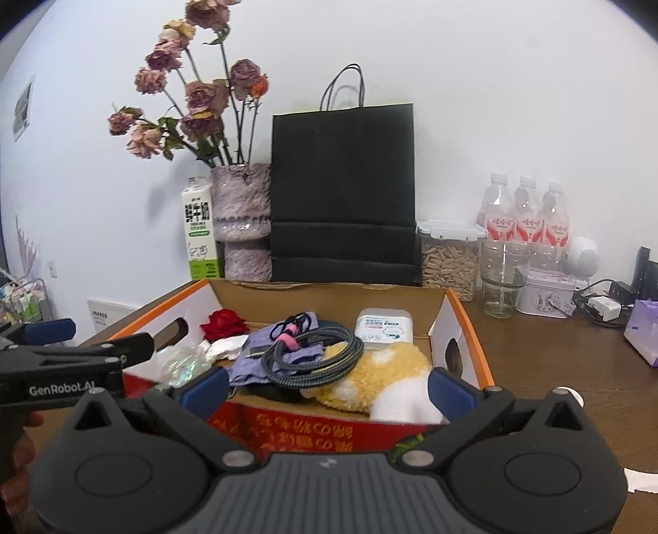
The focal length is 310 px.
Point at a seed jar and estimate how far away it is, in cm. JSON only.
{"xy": [448, 263], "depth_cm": 46.9}
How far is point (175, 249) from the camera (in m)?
0.762
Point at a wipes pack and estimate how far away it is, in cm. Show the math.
Position in the image: (385, 327)
Opposite edges: (355, 328), (412, 328)
Size in pixels = 412 - 355 = 57 px
True size ≈ 6.2 cm
Distance from the camera = focal length × true size / size in pixels = 310 × 6.2 / 57 = 33.7 cm
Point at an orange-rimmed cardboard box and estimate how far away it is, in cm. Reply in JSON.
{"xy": [469, 329], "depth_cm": 24.7}
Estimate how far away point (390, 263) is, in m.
0.493
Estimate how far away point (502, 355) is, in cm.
32.9
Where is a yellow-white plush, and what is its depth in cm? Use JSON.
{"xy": [370, 384], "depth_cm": 23.0}
